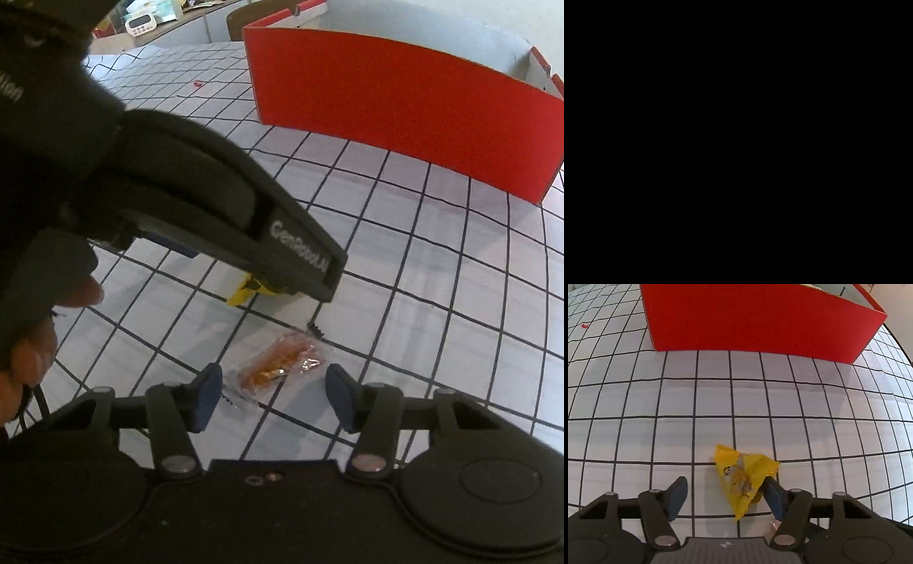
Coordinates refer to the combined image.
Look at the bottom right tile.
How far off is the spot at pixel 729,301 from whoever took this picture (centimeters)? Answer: Its depth is about 16.7 centimeters.
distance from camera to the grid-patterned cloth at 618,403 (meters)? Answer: 0.187 meters, roughly.
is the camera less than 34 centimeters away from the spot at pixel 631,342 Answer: Yes.
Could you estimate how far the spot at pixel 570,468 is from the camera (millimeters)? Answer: 149 millimeters or so.
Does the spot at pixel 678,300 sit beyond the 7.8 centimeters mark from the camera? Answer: Yes.
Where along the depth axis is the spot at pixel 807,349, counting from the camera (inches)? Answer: 9.4 inches or so.
